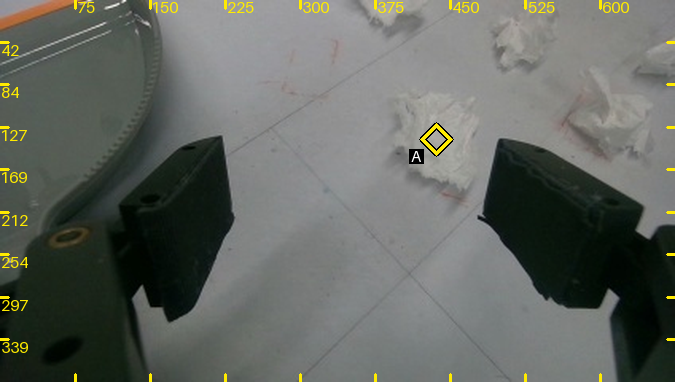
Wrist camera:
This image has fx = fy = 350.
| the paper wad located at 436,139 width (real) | 3.7 centimetres |
